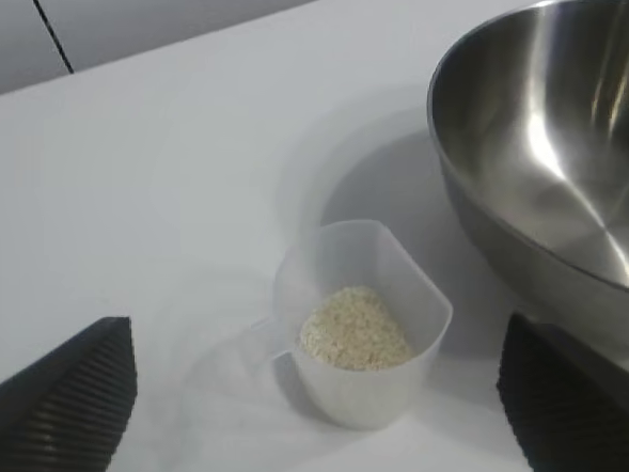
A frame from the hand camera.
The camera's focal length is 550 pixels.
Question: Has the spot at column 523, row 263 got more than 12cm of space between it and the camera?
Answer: Yes.

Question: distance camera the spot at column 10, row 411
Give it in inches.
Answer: 3.3in.

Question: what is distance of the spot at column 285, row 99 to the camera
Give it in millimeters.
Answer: 436mm.

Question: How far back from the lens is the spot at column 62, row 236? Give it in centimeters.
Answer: 36.0cm.

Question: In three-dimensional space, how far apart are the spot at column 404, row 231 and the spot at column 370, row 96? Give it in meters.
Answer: 0.139m.

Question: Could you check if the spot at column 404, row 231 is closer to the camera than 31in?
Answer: Yes.

